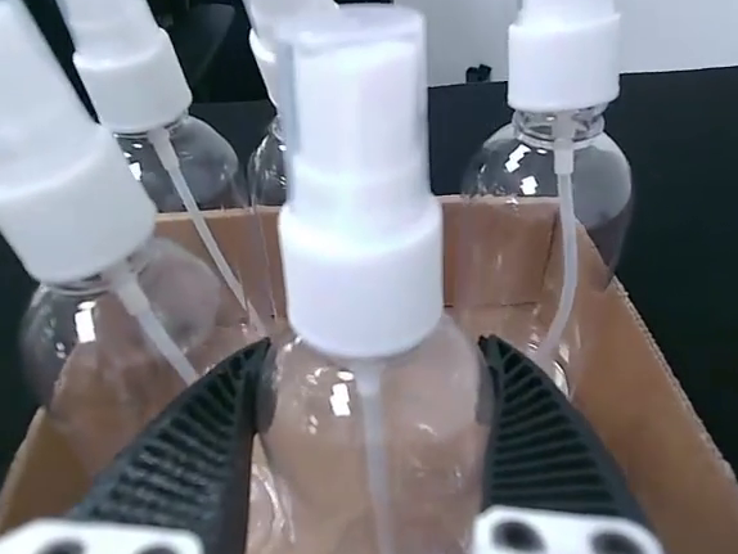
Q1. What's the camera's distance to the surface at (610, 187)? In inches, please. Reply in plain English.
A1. From where the picture was taken, the surface at (610, 187) is about 5.5 inches away.

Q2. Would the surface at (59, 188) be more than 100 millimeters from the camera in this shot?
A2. nope

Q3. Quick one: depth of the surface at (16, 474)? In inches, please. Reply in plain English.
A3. The surface at (16, 474) lies at roughly 4.7 inches from the camera.

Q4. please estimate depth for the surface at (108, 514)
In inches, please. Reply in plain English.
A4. Seen from the camera, the surface at (108, 514) lies at a depth of 3.3 inches.

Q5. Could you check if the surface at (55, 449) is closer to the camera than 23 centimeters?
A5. yep

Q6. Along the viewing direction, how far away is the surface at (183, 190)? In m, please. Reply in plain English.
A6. The distance between the lens and the surface at (183, 190) is 0.146 meters.

